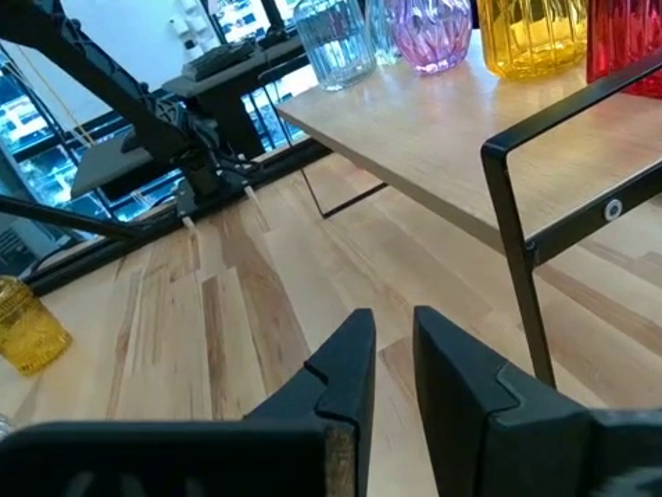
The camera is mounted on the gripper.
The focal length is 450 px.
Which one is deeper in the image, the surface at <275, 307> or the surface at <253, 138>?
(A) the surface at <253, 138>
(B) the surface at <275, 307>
A
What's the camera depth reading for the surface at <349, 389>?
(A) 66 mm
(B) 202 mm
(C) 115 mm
A
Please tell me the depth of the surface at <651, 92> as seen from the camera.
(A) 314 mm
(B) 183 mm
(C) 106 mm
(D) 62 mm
B
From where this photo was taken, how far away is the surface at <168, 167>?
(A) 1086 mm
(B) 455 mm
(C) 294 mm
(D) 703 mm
D
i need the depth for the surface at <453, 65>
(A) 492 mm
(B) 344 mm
B
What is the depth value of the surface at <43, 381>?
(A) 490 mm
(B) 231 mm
A
